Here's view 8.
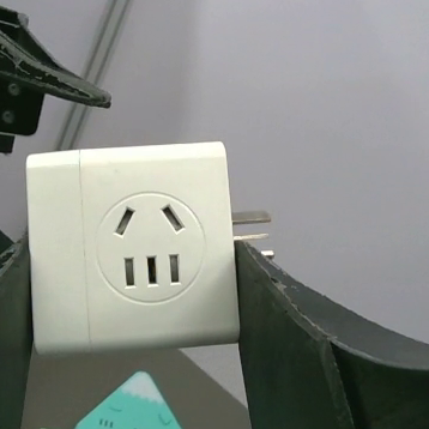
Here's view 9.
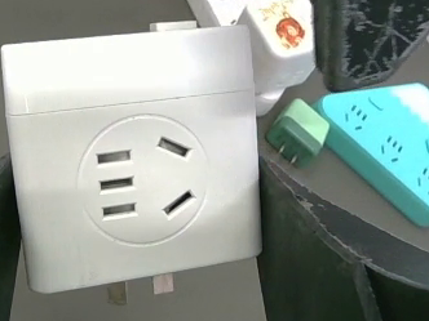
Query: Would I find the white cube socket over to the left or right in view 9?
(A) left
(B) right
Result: A
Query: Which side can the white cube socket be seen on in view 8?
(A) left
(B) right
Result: A
